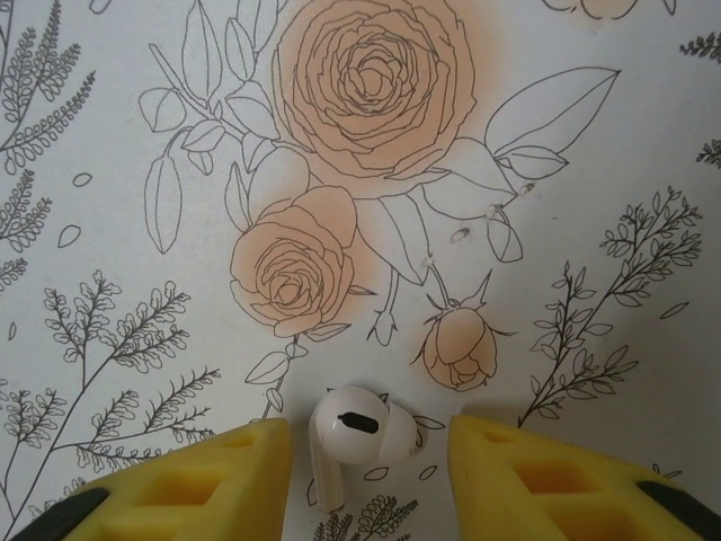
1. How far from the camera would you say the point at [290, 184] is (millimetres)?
89 mm
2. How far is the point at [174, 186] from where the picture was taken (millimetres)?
91 mm
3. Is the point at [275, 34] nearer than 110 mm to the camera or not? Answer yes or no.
Yes
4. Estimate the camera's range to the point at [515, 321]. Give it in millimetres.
92 mm
